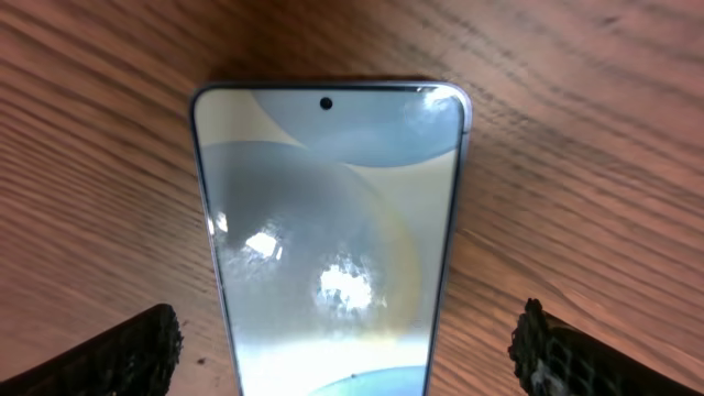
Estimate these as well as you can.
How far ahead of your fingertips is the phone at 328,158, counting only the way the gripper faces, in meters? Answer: 0.029 meters
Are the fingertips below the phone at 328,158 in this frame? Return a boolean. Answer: true
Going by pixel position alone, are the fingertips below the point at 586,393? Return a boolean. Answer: false
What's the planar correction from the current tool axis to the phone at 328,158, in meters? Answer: left 0.006 meters; up 0.036 meters
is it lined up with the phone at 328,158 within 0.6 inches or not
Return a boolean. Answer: false
